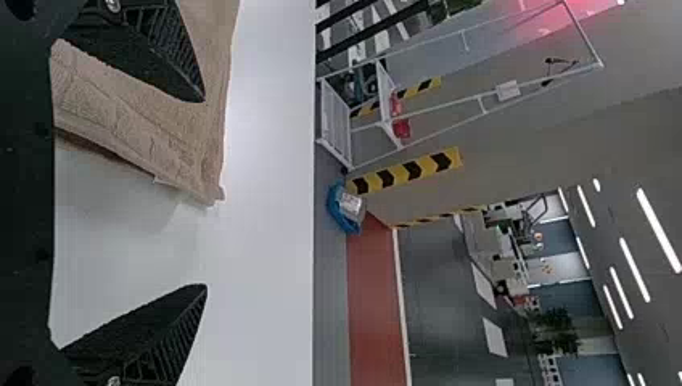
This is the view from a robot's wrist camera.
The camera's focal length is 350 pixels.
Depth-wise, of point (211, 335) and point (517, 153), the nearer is point (211, 335).
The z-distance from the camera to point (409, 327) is 2.92 m.
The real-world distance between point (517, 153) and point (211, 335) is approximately 2.15 m.
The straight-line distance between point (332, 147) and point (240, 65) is 1.86 m.
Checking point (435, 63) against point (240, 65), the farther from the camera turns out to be point (435, 63).
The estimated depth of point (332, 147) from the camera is 2.27 m.
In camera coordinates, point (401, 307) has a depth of 2.84 m.
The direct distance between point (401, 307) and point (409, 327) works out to 0.22 m.
